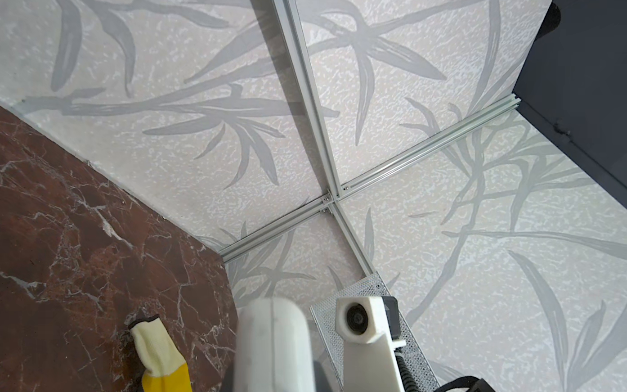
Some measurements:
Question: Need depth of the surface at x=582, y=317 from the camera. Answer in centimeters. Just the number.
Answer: 69.6

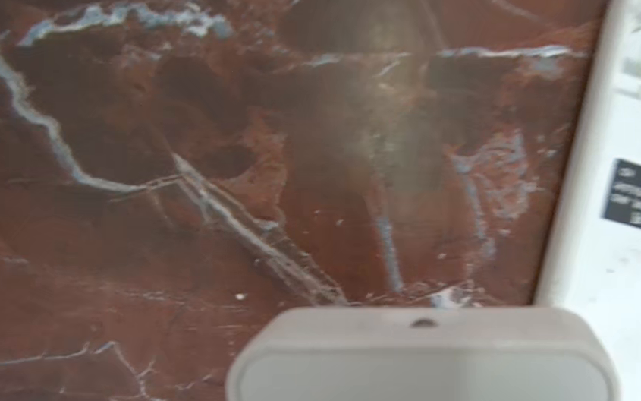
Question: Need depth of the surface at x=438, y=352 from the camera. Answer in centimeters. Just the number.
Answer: 6.4

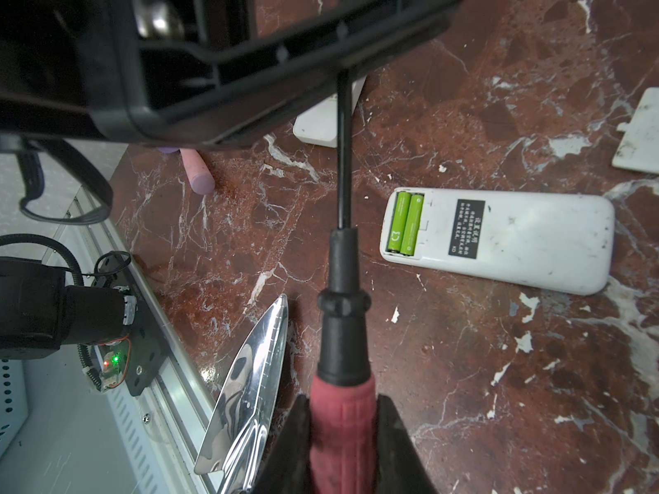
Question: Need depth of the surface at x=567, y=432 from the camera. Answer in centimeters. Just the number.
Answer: 15.2

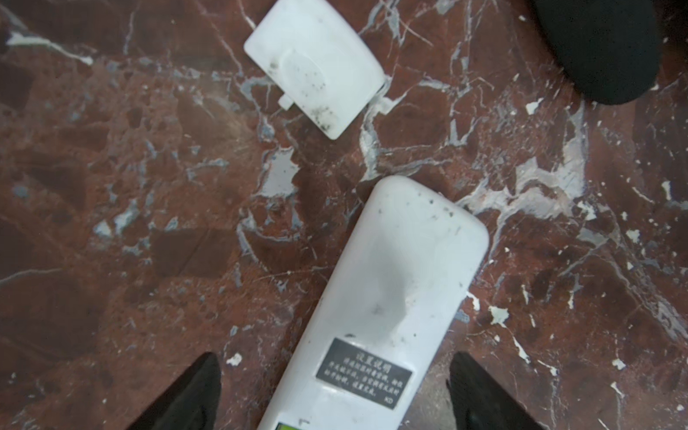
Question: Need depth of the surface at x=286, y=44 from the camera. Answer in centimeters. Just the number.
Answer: 10.9

